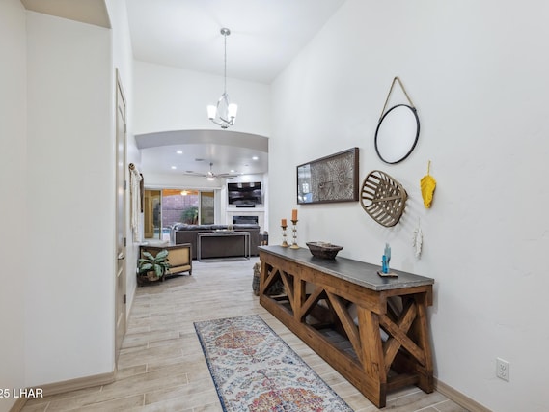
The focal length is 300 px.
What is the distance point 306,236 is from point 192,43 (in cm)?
302

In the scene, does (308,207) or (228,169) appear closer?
(308,207)

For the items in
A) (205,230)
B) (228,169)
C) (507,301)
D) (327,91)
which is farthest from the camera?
(228,169)

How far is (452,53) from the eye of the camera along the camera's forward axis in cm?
202

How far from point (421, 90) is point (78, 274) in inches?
114

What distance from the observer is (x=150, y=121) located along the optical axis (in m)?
4.61

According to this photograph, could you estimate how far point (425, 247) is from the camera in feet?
7.14

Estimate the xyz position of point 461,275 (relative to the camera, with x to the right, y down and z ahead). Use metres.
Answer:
(1.23, 0.45, 1.92)

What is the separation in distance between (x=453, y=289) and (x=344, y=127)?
1.90m

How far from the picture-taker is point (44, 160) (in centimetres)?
214

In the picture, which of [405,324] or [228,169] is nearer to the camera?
[405,324]

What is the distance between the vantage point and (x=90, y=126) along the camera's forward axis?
224 centimetres

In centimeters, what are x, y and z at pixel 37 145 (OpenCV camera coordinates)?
(-165, -42, 212)

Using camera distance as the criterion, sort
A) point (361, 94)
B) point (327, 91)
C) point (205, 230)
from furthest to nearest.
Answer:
point (205, 230)
point (327, 91)
point (361, 94)

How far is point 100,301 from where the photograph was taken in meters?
2.24

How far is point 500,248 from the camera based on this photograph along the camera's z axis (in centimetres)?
171

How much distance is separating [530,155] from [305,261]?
1872 mm

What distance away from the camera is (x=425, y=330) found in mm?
2076

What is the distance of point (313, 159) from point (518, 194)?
241cm

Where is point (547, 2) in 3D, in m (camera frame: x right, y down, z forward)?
(1.43, -1.07, 1.53)

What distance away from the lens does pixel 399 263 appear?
94.5 inches

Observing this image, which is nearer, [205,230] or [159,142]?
[159,142]

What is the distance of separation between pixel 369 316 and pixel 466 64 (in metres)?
1.79
